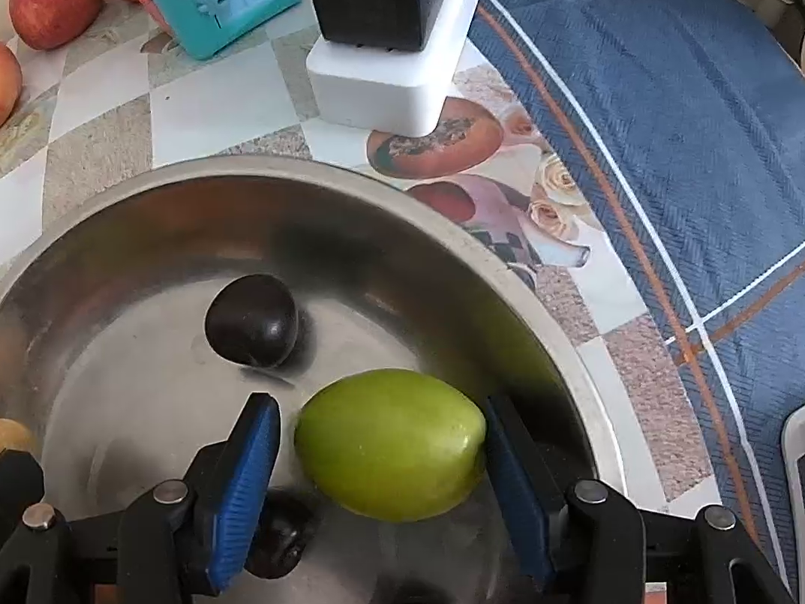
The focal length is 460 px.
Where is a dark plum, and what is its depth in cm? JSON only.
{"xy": [251, 320], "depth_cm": 12.7}
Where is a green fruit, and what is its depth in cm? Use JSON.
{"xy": [390, 444], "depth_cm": 9.1}
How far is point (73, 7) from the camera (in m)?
0.210
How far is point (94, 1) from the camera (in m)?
0.223
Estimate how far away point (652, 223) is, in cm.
14.5
